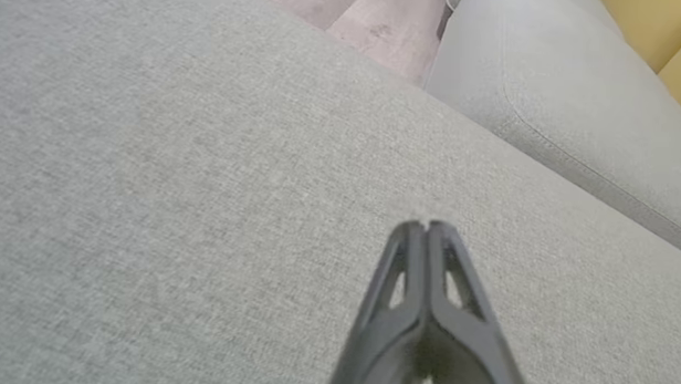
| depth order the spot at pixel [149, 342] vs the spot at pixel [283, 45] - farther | the spot at pixel [283, 45] |
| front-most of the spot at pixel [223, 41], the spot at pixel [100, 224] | the spot at pixel [100, 224] |
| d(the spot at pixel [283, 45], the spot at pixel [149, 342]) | 22.4 centimeters |
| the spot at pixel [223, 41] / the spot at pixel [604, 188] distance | 48.8 centimeters |
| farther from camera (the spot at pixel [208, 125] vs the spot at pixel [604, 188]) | the spot at pixel [604, 188] |
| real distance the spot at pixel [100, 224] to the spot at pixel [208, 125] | 7.3 centimeters |
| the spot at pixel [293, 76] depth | 31.1 centimeters |
